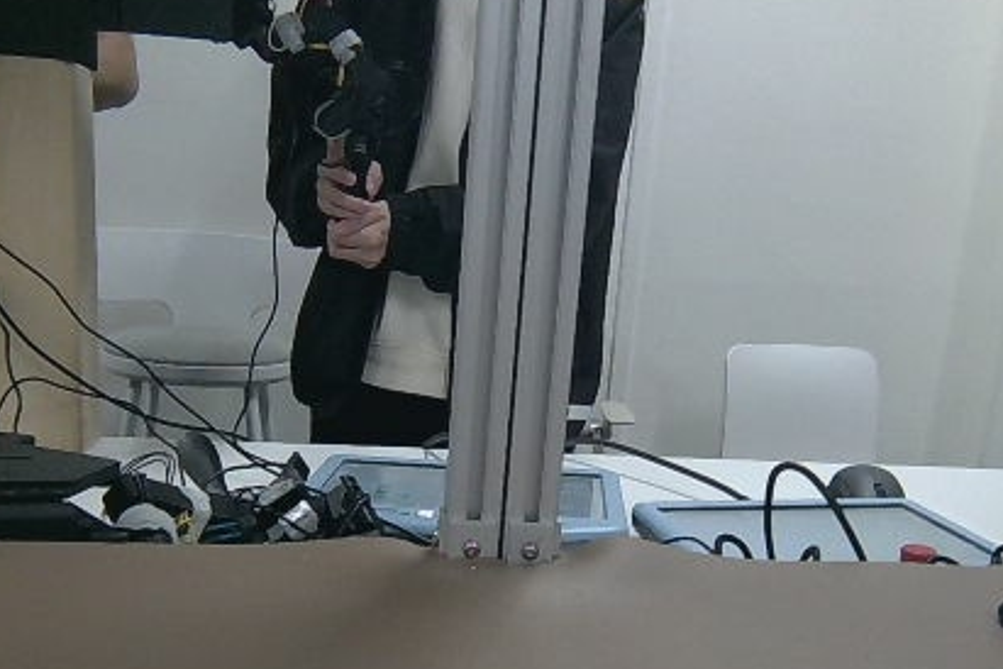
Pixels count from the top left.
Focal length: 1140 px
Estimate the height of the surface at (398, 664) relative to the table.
about 0.0 centimeters
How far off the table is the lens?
about 21.7 centimeters
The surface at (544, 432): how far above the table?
about 7.5 centimeters
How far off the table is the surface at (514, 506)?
about 3.3 centimeters
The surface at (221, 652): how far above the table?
about 0.0 centimeters
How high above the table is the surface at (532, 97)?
about 24.7 centimeters
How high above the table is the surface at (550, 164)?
about 21.5 centimeters
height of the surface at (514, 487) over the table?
about 4.4 centimeters
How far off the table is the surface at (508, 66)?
about 26.0 centimeters
